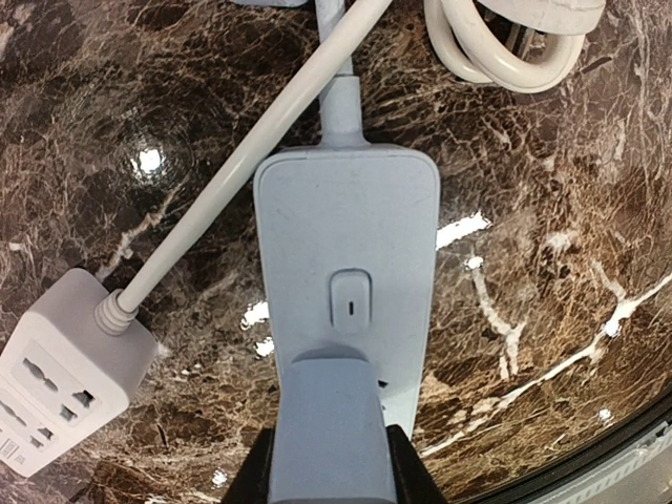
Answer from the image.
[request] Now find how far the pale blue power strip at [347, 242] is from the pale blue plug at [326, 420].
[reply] 4.2 cm
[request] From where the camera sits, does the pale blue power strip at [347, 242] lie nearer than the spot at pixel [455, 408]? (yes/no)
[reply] yes
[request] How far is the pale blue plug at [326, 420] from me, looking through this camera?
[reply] 7.5 cm
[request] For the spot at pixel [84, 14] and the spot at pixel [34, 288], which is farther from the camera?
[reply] the spot at pixel [34, 288]
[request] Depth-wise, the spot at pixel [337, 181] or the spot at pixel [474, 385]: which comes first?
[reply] the spot at pixel [337, 181]
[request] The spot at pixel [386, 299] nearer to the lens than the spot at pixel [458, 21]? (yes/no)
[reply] no
